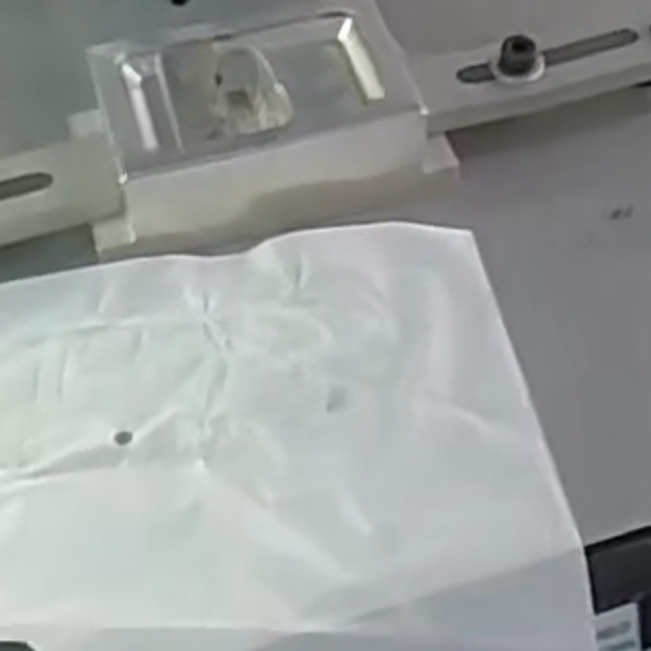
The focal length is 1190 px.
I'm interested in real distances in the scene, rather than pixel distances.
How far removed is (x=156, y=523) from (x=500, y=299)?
13.4cm

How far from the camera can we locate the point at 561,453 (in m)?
0.36

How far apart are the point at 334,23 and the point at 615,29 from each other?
101 mm

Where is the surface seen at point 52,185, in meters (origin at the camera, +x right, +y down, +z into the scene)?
(-0.090, -0.046, 0.394)

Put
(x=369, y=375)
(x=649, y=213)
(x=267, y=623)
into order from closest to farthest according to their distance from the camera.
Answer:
(x=267, y=623) → (x=369, y=375) → (x=649, y=213)

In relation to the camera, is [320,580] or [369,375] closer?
[320,580]

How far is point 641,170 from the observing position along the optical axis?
0.41m

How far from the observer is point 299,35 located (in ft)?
1.35

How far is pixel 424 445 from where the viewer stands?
0.35m

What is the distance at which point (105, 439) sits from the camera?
357mm

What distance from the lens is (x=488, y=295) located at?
1.248 ft

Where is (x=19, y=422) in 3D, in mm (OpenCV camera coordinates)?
(-93, 30, 361)

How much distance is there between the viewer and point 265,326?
0.38m

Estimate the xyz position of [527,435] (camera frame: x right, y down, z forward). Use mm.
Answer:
(60, 33, 352)

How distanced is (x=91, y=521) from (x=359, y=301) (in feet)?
0.35

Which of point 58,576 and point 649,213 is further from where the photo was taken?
point 649,213

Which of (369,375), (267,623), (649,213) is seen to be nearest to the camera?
(267,623)

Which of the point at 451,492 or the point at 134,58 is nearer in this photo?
the point at 451,492

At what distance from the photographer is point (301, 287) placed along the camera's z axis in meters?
0.38

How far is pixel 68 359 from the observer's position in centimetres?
37.4

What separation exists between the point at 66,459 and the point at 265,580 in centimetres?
7.3

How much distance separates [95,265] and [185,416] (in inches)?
2.53

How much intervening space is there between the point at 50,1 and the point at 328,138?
15.1 cm
